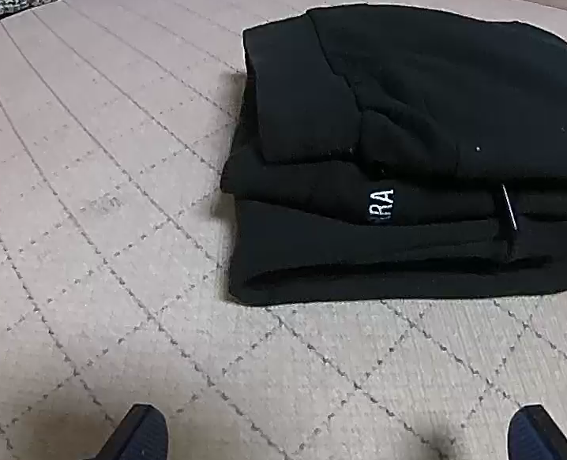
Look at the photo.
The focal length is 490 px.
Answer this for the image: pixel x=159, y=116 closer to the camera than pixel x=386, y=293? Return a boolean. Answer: false
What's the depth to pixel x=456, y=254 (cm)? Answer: roughly 16.3cm
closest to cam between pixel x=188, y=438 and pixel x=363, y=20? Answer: pixel x=188, y=438
